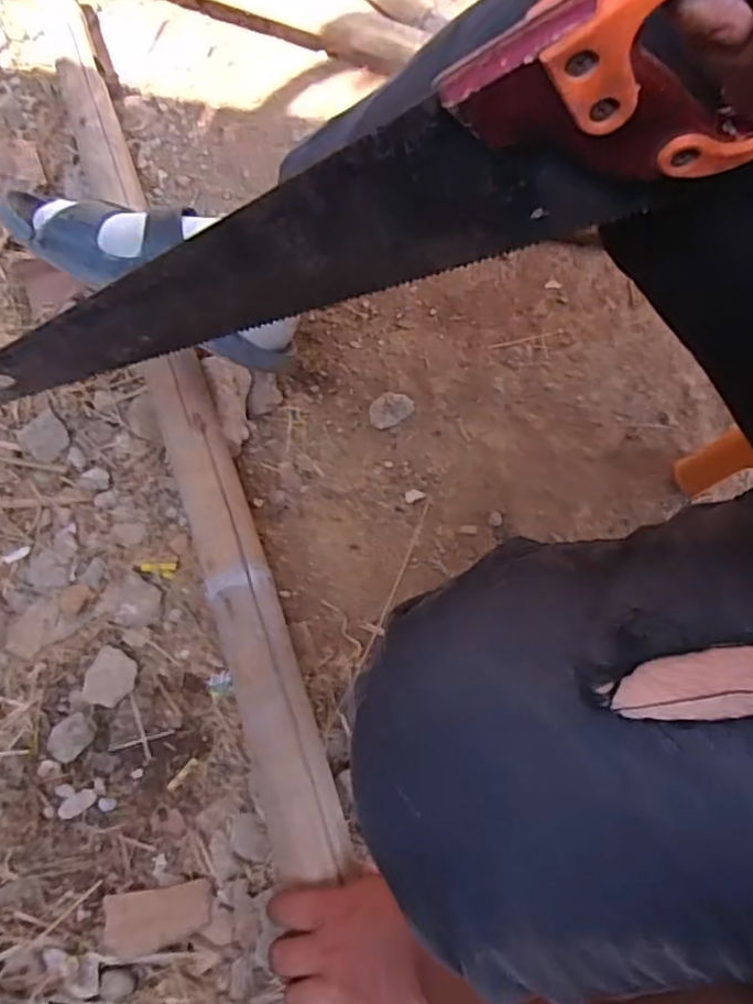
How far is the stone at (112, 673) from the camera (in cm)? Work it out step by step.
Edge pixels: (120, 649), (91, 706)
Real size ≈ 6.3 cm
Size in the image = √((120 − 91)² + (706 − 649)²) = 64 px
Focal length ≈ 690 px
Distance from the camera = focal length × real size / size in the image = 690 × 6.3 / 64 = 67.9 cm
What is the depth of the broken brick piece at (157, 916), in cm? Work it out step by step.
Edge pixels: (101, 934), (211, 914)
Real size ≈ 9.5 cm
Size in the image = √((211 − 101)² + (934 − 914)²) = 112 px
Distance from the camera = focal length × real size / size in the image = 690 × 9.5 / 112 = 58.5 cm
